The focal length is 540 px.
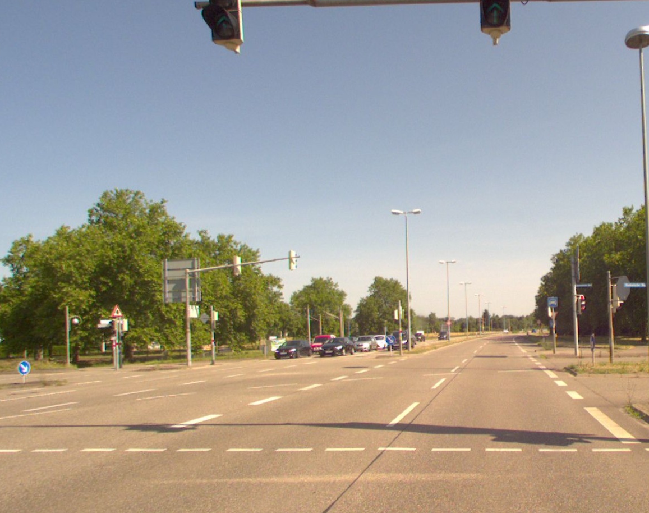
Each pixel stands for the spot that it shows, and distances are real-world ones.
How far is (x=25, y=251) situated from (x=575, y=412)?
221 feet

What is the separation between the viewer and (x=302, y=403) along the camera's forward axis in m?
12.4

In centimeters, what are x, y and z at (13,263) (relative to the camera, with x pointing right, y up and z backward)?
(-3040, -132, -6831)

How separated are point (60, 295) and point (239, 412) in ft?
145

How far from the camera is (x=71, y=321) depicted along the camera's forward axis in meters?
53.3

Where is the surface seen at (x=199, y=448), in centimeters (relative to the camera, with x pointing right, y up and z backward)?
(-162, -263, -805)

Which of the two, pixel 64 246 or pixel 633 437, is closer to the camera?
pixel 633 437

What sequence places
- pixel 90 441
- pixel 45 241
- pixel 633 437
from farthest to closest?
pixel 45 241
pixel 90 441
pixel 633 437

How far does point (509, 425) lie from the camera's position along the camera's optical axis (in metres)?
8.06

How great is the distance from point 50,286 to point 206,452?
52368 mm

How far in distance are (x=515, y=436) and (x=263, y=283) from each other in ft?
213

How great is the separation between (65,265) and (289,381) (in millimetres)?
38645

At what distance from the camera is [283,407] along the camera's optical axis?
12.0 meters

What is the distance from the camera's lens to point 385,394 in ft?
44.3

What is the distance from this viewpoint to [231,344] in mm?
69227

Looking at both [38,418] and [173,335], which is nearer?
[38,418]

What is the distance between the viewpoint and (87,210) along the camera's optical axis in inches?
2367

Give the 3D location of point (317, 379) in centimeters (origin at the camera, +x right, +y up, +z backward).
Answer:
(-15, -411, -1888)

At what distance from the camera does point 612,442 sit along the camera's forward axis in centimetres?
644

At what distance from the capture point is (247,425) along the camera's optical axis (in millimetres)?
9970

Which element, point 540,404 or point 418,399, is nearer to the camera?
point 540,404

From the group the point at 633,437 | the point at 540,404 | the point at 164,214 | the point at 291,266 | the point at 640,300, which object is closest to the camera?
the point at 633,437

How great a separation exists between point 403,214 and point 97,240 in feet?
100
